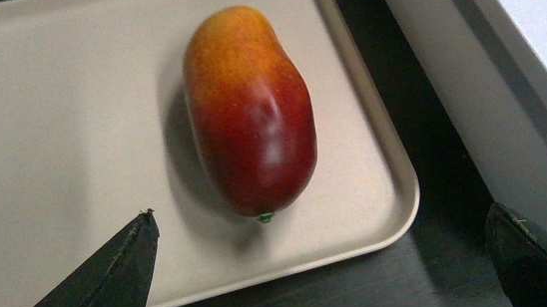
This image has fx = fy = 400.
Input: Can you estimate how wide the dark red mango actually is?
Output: Looks like 5.7 cm.
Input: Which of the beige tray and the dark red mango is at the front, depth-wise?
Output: That's the dark red mango.
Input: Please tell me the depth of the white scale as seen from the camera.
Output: 15.9 cm.
